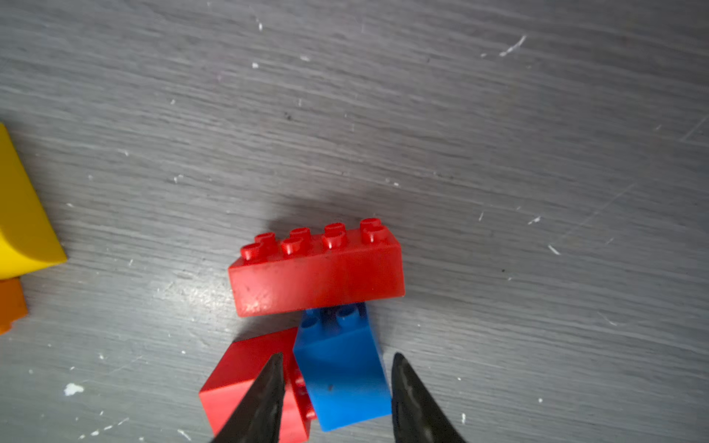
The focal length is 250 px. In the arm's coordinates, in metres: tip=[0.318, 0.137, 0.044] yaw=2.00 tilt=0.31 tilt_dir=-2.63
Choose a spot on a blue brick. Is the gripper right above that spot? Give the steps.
Blue brick: at (336, 349)
Where the gripper would land: (343, 365)
Error right in the image ≈ -0.004 m
Error up in the image ≈ 0.006 m
Image right, in the arm's axes = (cos(yaw), sin(yaw)) = (cos(2.00), sin(2.00)) = (-0.416, 0.909)
Image up, in the arm's axes = (-sin(yaw), cos(yaw)) = (-0.909, -0.416)
Move = error right · image right + error up · image up = -0.004 · (-0.416, 0.909) + 0.006 · (-0.909, -0.416) = (-0.004, -0.006) m
New position = tip + move = (0.318, 0.137) + (-0.004, -0.006) = (0.314, 0.131) m
Length of the move = √((-0.004)² + (-0.006)²) = 0.007 m
Lined up (within 0.02 m)? 0.007 < 0.02, so yes
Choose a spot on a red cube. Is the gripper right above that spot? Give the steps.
Red cube: at (341, 266)
Where the gripper would land: (343, 365)
Error right in the image ≈ -0.002 m
Error up in the image ≈ 0.035 m
Image right, in the arm's axes = (cos(yaw), sin(yaw)) = (cos(2.00), sin(2.00)) = (-0.416, 0.909)
Image up, in the arm's axes = (-sin(yaw), cos(yaw)) = (-0.909, -0.416)
Move = error right · image right + error up · image up = -0.002 · (-0.416, 0.909) + 0.035 · (-0.909, -0.416) = (-0.031, -0.016) m
New position = tip + move = (0.318, 0.137) + (-0.031, -0.016) = (0.287, 0.121) m
Length of the move = √((-0.031)² + (-0.016)²) = 0.035 m
Lined up (within 0.02 m)? 0.035 ≥ 0.02, so no
